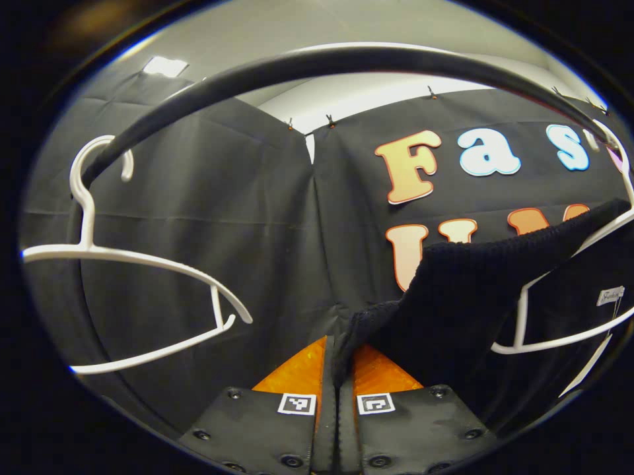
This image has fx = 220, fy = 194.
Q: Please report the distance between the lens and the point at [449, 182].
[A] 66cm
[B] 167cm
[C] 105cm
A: A
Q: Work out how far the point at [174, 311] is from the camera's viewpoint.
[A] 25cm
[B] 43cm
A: B
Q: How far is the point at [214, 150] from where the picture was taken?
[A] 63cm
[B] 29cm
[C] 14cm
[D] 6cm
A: A
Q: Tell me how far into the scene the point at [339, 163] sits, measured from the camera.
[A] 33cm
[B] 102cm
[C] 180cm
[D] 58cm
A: B
